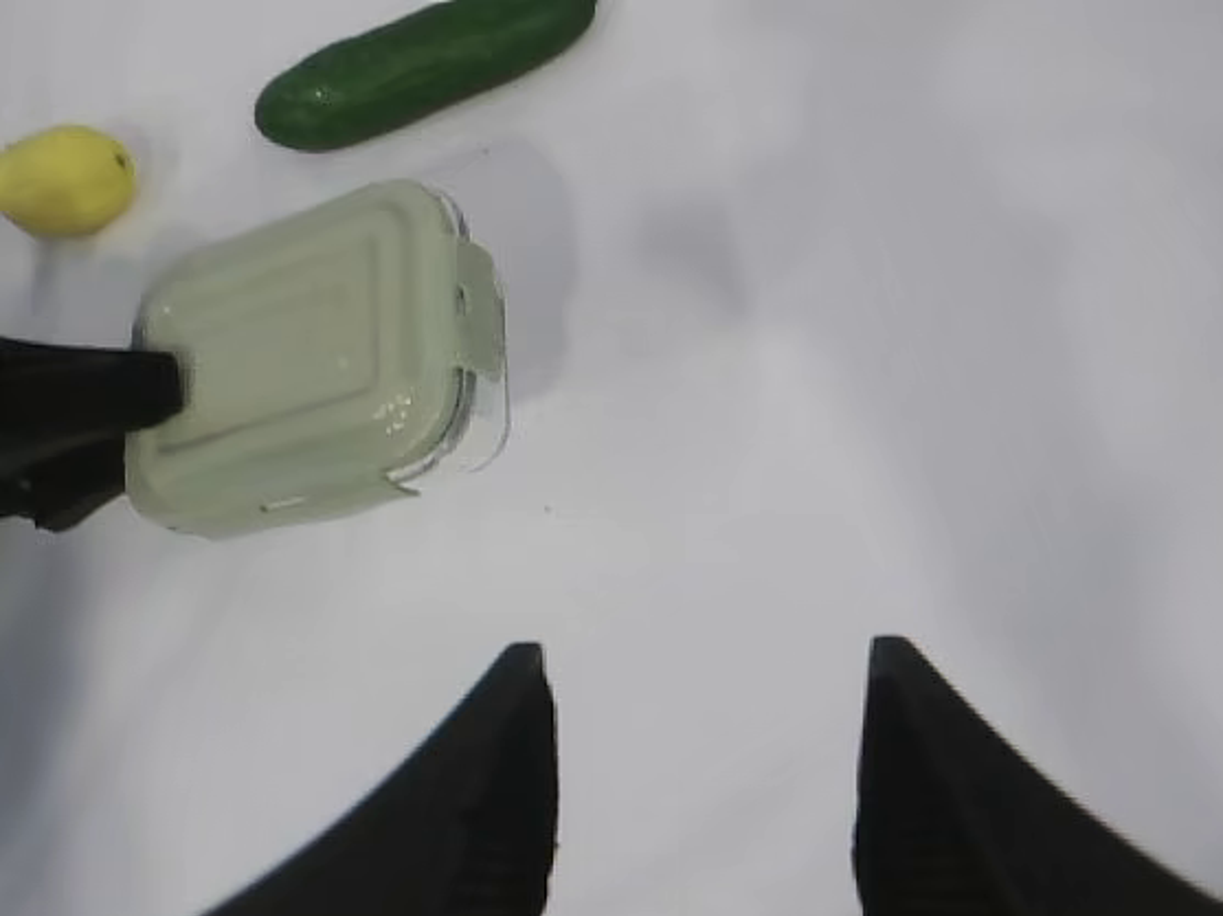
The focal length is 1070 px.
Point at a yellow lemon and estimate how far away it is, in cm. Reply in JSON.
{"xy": [66, 176], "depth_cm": 52.7}
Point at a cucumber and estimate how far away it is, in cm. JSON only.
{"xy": [374, 82], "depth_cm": 51.4}
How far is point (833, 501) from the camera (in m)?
0.447
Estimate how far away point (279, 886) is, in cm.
7.4
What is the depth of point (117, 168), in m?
0.540
